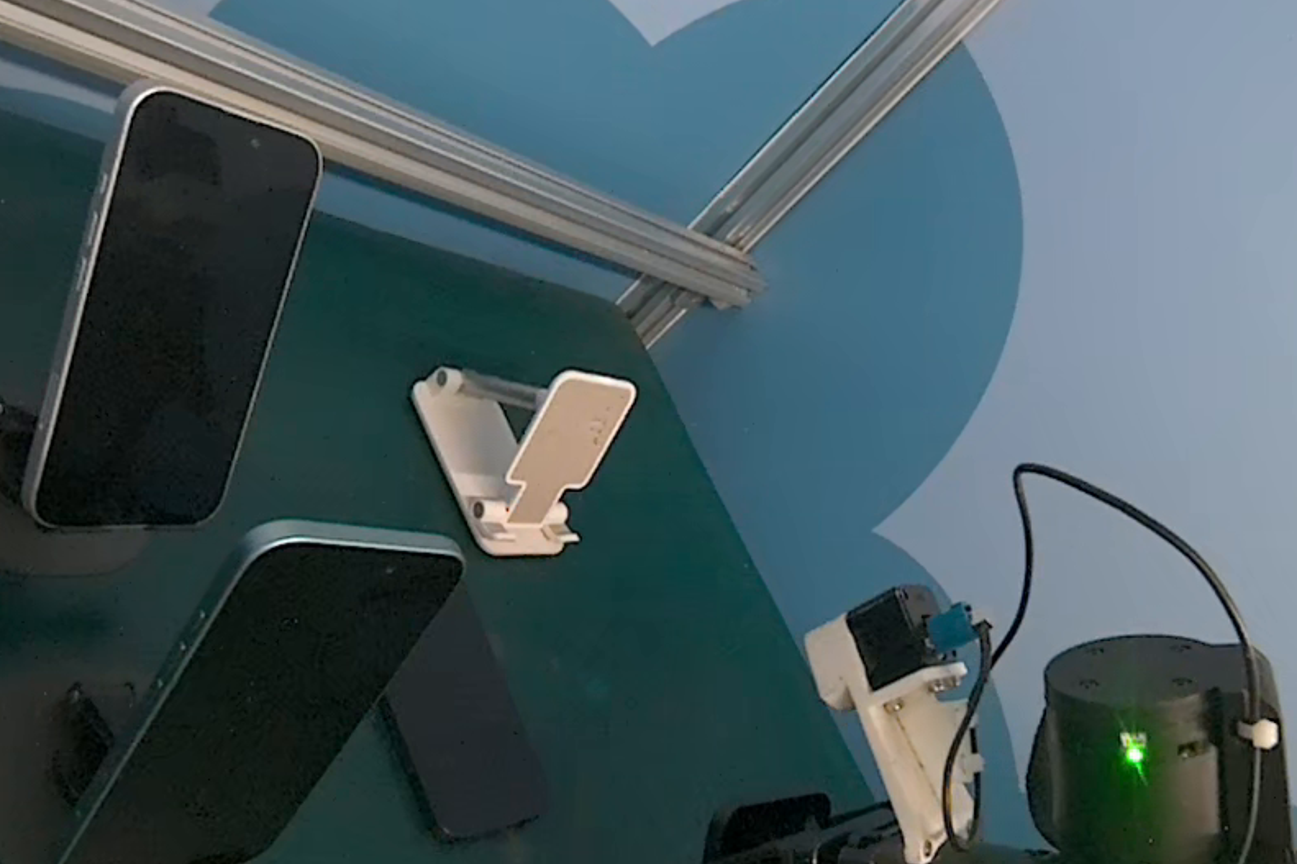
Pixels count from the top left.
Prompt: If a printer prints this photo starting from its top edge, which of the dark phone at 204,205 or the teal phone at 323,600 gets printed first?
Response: The dark phone.

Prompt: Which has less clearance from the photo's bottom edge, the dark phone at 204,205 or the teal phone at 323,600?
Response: The teal phone.

